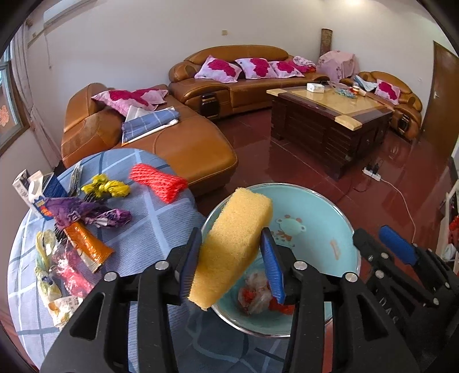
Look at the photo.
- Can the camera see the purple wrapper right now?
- Yes
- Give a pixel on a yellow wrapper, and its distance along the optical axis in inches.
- 106,186, 9.9 in
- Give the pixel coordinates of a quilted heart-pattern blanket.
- Not visible
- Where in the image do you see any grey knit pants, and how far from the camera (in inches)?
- Grey knit pants not found
